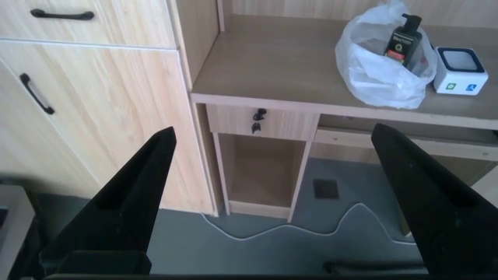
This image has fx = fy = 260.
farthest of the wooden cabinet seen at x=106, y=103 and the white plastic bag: wooden cabinet
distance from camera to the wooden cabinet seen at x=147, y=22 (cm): 50.7
